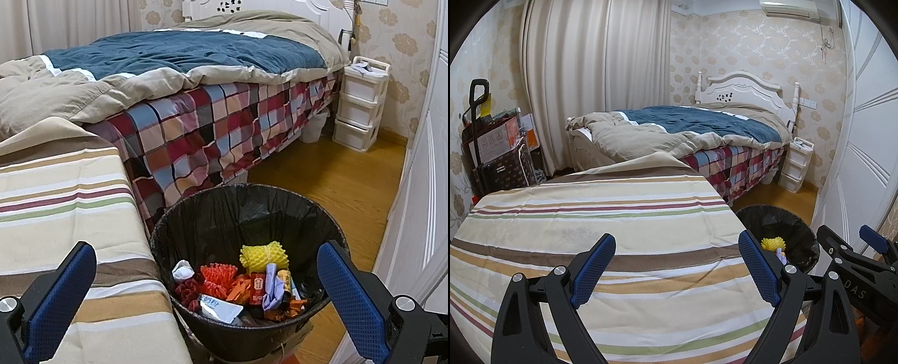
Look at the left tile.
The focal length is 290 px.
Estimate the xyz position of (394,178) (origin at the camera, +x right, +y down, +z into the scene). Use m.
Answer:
(1.038, -0.007, 1.524)

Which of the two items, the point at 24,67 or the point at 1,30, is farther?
the point at 1,30

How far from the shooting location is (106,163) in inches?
15.73

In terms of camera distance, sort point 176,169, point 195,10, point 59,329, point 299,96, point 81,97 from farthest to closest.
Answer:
point 195,10
point 299,96
point 176,169
point 81,97
point 59,329

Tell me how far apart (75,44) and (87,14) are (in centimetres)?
27.6

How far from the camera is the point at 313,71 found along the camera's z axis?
129.1 centimetres

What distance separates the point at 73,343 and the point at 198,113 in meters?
0.69

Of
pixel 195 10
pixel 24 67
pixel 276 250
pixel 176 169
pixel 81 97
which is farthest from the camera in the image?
pixel 195 10

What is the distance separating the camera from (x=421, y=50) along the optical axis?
4.779ft

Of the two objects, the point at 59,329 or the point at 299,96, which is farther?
the point at 299,96

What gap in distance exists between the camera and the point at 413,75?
1585 mm

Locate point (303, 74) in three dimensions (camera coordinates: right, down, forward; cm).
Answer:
(36.9, -48.4, 120.5)

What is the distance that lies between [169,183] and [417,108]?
1.87m

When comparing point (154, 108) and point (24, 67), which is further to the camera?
point (24, 67)

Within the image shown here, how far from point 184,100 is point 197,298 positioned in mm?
527

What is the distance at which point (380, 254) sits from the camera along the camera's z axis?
987 millimetres

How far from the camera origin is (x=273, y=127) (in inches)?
46.32

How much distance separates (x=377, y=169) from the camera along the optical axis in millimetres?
1604

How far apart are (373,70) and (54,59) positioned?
1.80 meters

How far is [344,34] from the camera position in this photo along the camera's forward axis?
1.70 m

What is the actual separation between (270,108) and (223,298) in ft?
2.85

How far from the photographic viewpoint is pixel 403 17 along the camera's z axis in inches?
56.09

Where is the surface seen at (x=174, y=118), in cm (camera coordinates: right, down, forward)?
(-12.5, -16.2, 71.3)
